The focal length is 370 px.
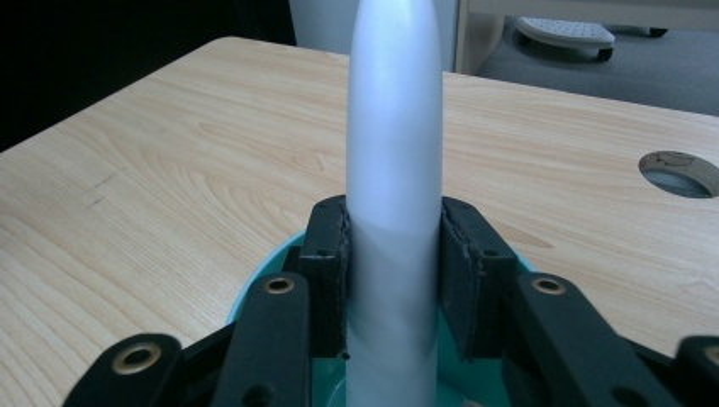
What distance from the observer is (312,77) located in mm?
412

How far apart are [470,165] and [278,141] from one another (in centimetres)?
16.6

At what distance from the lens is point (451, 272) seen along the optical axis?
0.09 meters

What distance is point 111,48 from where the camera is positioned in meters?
0.92

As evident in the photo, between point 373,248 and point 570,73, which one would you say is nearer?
point 373,248

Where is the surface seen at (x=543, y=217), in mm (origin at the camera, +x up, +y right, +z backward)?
(-10, 120, -238)

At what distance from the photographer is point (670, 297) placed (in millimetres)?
192

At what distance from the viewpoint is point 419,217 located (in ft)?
0.29

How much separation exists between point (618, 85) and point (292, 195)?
1.56 meters

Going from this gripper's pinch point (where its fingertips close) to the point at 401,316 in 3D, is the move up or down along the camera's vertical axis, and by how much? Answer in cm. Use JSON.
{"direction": "down", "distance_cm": 2.1}

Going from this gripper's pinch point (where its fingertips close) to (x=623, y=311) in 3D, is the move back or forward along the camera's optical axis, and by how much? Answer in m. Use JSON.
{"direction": "forward", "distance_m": 0.077}

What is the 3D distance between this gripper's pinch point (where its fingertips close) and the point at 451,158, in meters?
0.19

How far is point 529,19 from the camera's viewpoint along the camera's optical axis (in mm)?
1607

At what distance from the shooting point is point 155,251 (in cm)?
25.4

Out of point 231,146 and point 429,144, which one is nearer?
point 429,144

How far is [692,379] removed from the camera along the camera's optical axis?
0.06 m

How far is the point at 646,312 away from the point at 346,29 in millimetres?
1378

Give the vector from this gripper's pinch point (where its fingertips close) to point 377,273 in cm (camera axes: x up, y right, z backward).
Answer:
(-1.0, -0.4, 2.4)

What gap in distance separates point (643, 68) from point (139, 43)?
1775 mm

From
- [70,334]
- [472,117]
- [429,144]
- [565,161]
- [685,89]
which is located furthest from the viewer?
[685,89]

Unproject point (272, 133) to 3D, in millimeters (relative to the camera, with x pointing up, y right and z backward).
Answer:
(65, -80, -342)

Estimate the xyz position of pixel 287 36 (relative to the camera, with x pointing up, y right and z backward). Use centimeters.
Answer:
(63.2, -27.1, -139.3)

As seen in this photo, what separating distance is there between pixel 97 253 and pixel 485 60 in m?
1.71

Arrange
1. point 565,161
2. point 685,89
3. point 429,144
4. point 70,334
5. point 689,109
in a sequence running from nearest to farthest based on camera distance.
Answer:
1. point 429,144
2. point 70,334
3. point 565,161
4. point 689,109
5. point 685,89

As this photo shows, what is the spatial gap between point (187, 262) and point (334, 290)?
0.20 meters

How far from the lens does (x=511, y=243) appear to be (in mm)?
227

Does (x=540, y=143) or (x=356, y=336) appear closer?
(x=356, y=336)
